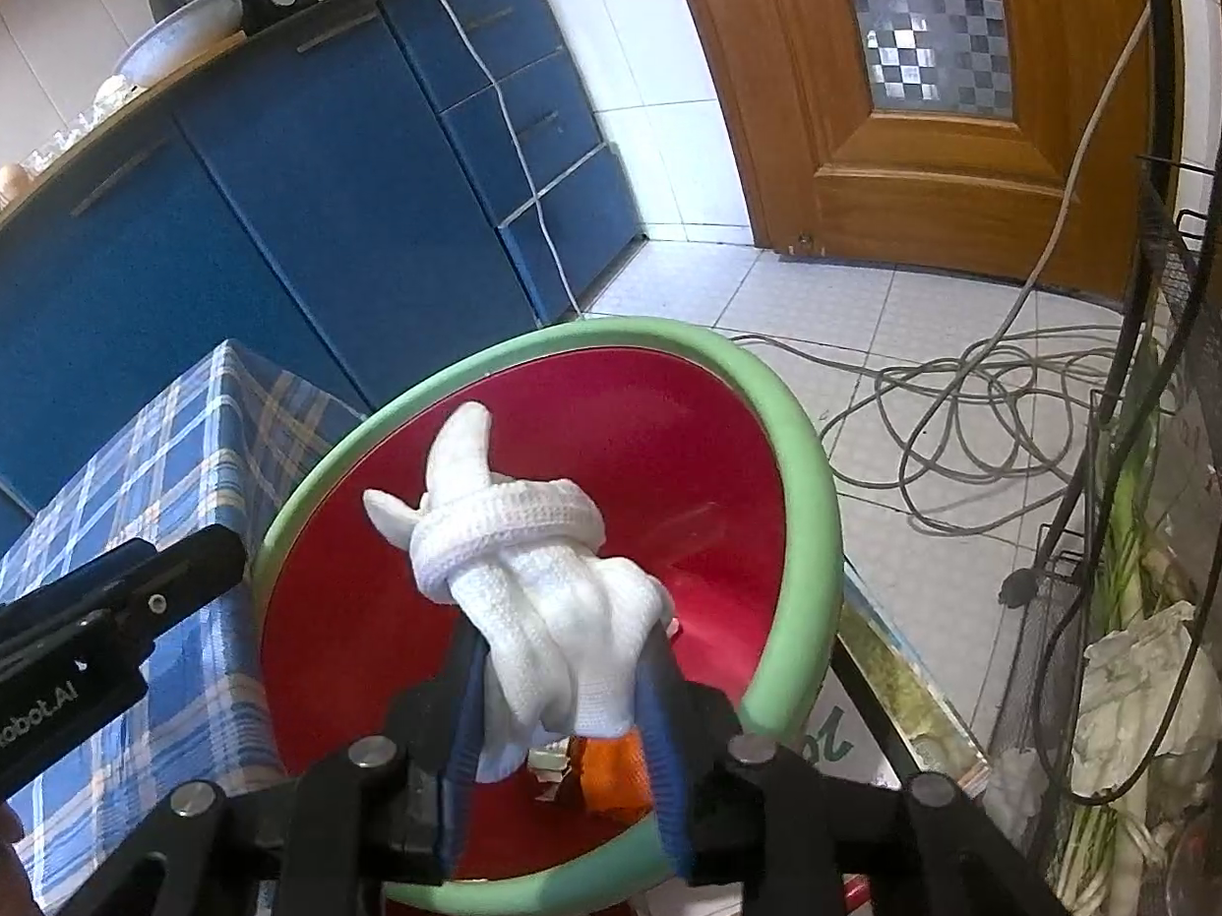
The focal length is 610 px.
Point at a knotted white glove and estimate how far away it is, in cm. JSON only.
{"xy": [498, 547], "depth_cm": 11.4}
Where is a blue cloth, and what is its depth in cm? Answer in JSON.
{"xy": [224, 446], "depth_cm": 29.7}
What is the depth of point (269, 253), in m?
0.723
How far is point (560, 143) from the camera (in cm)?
107.4
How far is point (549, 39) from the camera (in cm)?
96.7
